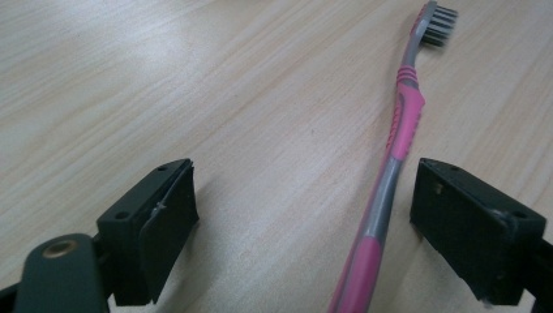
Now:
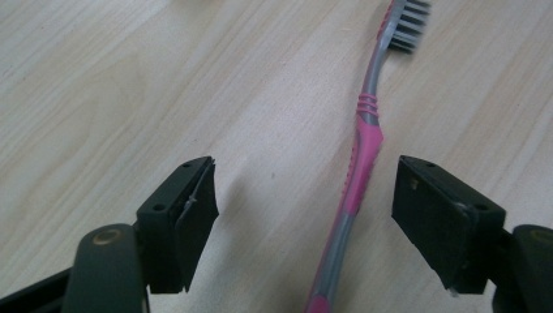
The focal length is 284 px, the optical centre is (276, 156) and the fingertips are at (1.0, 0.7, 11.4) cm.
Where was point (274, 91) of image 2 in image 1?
[316, 65]
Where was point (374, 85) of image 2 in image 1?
[413, 61]
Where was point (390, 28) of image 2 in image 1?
[425, 20]
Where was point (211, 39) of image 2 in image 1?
[260, 24]
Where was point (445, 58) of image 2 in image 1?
[473, 54]
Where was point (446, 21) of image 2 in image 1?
[470, 31]
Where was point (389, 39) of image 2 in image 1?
[424, 29]
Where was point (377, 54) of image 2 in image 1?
[414, 38]
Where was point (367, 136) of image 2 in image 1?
[410, 97]
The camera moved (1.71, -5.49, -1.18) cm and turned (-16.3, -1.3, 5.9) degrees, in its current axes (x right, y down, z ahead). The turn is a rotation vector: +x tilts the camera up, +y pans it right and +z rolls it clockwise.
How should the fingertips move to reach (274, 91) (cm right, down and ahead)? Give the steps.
Same point in image 1: (316, 65)
Lens distortion: small
Corrected for the turn = (316, 65) rotated by (16.3, 1.3, -5.9) degrees = (314, -41)
Parallax in y = -41 - 91 = -132 px
Pixels from centre = -41 - 156 = -197 px
Depth = (focal length * move down - pixels from centre * move ahead) / parallax = (284 * (-5.49) - (-197) * (-1.18)) / (-132) = (-1559.16 - 232.46) / (-132) = -1791.62 / (-132) = 13.6 cm
Right of the camera = (x - centre x) * depth / focal length = (274 - 276) * 13.6 / 284 = -0.1 cm
Down from the camera = (y - centre y) * depth / focal length = (91 - 156) * 13.6 / 284 = -3.1 cm
Offset = (right, down, depth) - fingertips = (-0.1, -3.1, 13.6) - (1.0, 0.7, 11.4) = (-1.1, -3.8, 2.2) cm
Between the fingers? no
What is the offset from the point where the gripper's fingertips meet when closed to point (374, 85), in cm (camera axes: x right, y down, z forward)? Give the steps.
Same point in image 1: (413, 61)
Lens distortion: small
Corrected for the turn = (413, 61) rotated by (16.3, 1.3, -5.9) degrees = (427, -61)
Parallax in y = -61 - 85 = -146 px
Pixels from centre = -61 - 156 = -217 px
Depth = (focal length * move down - pixels from centre * move ahead) / parallax = (284 * (-5.49) - (-217) * (-1.18)) / (-146) = (-1559.16 - 256.06) / (-146) = -1815.22 / (-146) = 12.4 cm
Right of the camera = (x - centre x) * depth / focal length = (374 - 276) * 12.4 / 284 = 4.3 cm
Down from the camera = (y - centre y) * depth / focal length = (85 - 156) * 12.4 / 284 = -3.1 cm
Offset = (right, down, depth) - fingertips = (4.3, -3.1, 12.4) - (1.0, 0.7, 11.4) = (3.3, -3.8, 1.0) cm
Between the fingers? no
